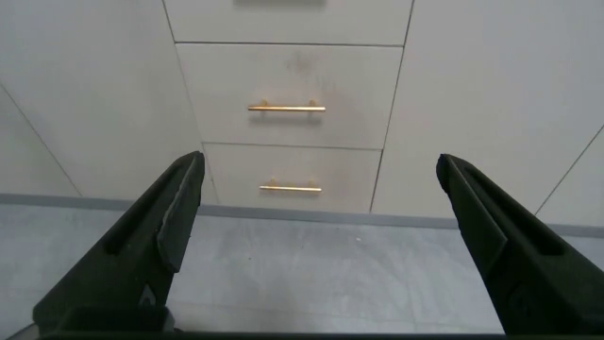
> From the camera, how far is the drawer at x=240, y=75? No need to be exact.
574 millimetres
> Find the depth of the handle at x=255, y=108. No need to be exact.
594 millimetres
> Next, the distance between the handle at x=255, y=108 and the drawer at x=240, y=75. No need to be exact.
66 millimetres
